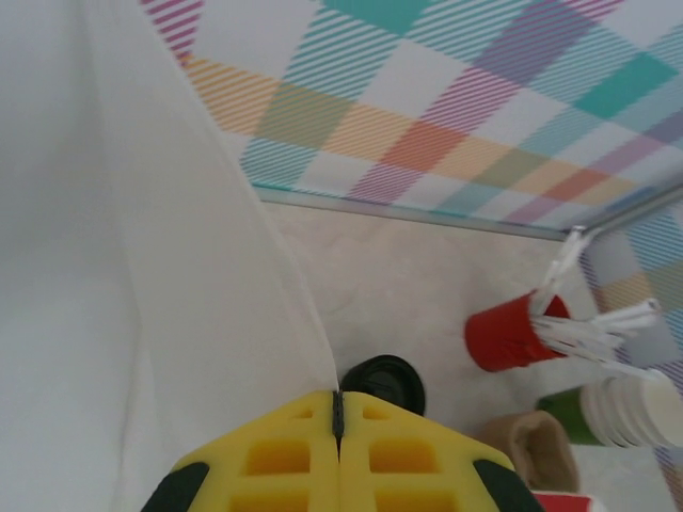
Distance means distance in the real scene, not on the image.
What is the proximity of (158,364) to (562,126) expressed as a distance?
56.5 centimetres

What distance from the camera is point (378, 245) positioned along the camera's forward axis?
0.615 metres

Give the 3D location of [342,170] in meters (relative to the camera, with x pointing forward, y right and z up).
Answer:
(0.571, 0.009, 0.119)

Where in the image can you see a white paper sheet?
(129,268)

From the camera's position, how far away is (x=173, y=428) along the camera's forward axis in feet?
1.089

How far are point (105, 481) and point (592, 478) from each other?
0.672 meters

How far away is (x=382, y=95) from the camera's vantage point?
1.489 feet

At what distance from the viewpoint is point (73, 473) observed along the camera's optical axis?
0.316 m

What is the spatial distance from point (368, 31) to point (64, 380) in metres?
0.394

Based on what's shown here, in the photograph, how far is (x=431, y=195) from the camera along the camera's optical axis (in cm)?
67.4

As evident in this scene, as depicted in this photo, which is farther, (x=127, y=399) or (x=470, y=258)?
(x=470, y=258)

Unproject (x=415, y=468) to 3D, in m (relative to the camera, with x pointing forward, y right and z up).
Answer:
(0.072, 0.014, -0.036)

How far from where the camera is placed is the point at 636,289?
84.0cm

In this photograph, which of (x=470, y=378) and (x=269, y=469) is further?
(x=470, y=378)

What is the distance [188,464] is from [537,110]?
57.3 centimetres

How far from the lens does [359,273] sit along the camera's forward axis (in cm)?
57.6

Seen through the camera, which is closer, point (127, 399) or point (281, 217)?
point (127, 399)

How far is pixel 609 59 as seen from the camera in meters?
0.455
